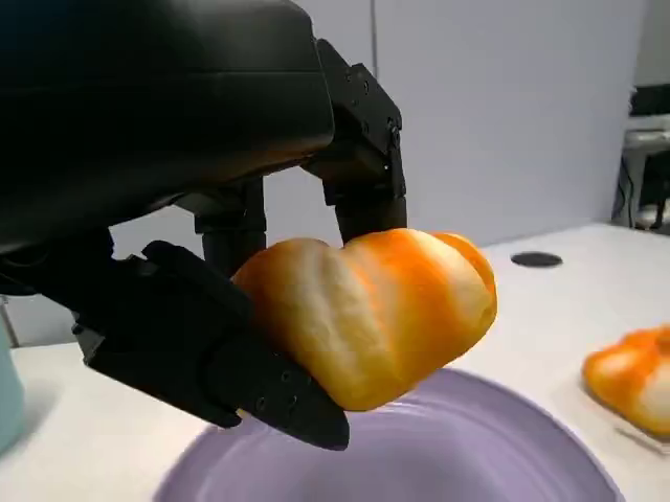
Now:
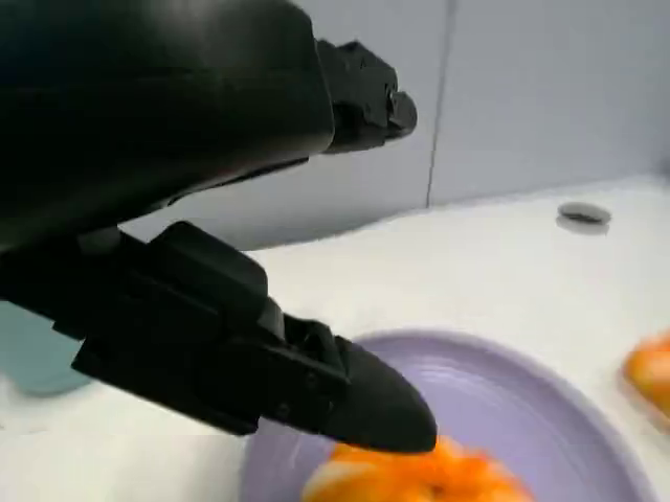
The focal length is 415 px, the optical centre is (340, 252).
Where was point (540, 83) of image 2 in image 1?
[476, 144]
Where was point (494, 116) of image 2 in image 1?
[438, 175]
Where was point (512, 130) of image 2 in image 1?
[457, 187]
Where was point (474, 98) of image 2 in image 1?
[417, 159]
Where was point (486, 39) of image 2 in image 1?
[420, 107]
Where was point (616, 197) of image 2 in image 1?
[564, 243]
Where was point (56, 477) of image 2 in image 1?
out of view
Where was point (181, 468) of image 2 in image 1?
out of view
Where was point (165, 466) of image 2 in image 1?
out of view
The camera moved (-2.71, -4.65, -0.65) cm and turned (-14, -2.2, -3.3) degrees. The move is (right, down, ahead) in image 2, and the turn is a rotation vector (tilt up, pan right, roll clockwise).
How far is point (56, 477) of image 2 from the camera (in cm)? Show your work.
Same point in image 1: out of view, so can't triangulate
Depth ≈ 23.8 cm
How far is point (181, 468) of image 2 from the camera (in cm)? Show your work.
Same point in image 1: out of view, so can't triangulate
Depth ≈ 23.6 cm
